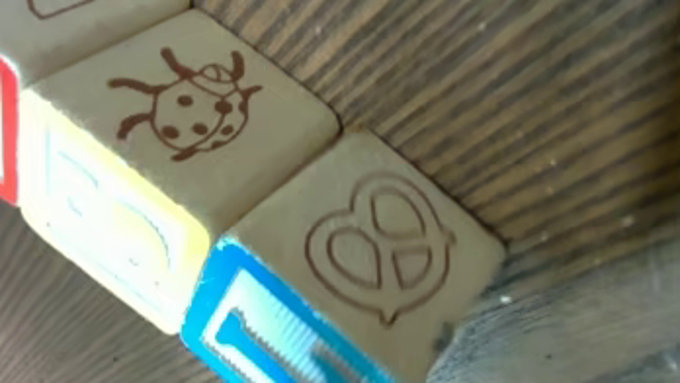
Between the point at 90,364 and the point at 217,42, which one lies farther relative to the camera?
the point at 90,364

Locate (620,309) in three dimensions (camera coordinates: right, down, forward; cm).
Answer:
(4.2, 1.8, 9.1)

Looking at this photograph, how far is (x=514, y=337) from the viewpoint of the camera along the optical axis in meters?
0.11

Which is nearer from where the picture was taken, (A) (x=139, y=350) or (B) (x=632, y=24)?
(B) (x=632, y=24)

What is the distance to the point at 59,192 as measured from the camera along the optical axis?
0.09m

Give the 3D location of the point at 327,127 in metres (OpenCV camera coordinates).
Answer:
(-0.002, -0.010, 0.097)

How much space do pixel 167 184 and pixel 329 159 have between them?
23mm

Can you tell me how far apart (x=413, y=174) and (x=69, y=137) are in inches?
1.82

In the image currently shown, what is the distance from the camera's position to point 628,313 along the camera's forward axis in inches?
3.57

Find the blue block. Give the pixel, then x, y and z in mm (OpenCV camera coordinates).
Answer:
(280,364), at (-8, 23, 84)

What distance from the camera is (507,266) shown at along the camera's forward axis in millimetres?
98

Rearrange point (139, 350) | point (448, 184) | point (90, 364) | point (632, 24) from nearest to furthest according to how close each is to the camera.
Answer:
point (632, 24)
point (448, 184)
point (139, 350)
point (90, 364)

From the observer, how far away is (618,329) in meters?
0.09

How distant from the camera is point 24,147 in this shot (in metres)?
0.09

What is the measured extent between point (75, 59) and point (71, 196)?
0.02 metres

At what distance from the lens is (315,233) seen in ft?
0.27

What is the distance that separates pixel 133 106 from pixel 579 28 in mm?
57

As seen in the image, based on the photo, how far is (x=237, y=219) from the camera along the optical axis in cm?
8.2
